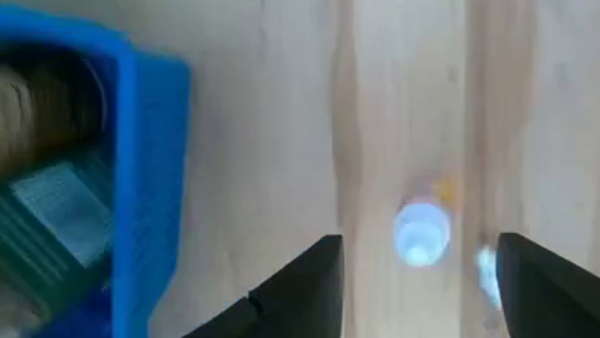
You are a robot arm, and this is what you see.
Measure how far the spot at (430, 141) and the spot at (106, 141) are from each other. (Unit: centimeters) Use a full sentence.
Measured in 3D, the distance from the spot at (430, 141) to the spot at (106, 141) is 12.1 cm.
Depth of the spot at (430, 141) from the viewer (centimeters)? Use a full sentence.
The range from the camera to the spot at (430, 141) is 17.2 cm.
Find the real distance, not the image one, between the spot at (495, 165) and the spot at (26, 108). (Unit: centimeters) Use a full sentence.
Measured in 3D, the distance from the spot at (495, 165) to the spot at (26, 108) is 15.5 cm.
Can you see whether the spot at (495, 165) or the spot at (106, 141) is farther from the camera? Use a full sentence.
For the spot at (495, 165) versus the spot at (106, 141), the deeper object is the spot at (106, 141).
